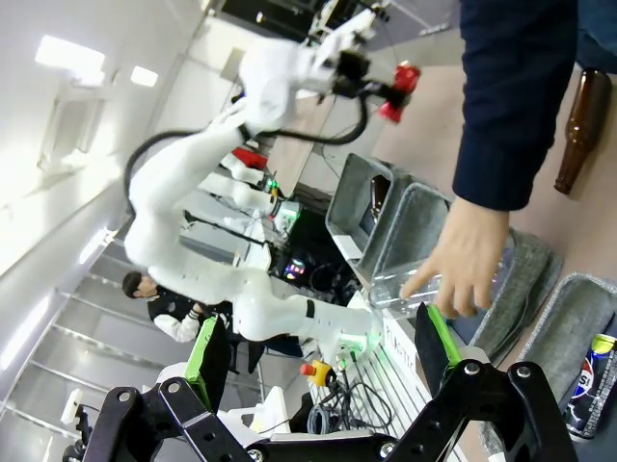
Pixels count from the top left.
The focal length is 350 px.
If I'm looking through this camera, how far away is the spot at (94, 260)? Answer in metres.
About 3.529 metres
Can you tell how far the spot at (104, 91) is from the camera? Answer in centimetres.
About 274.9 centimetres
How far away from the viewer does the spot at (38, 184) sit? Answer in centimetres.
About 208.5 centimetres
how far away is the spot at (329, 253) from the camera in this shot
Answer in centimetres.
About 207.4 centimetres
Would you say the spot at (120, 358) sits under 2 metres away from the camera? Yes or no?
No
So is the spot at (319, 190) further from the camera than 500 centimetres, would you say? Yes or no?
No
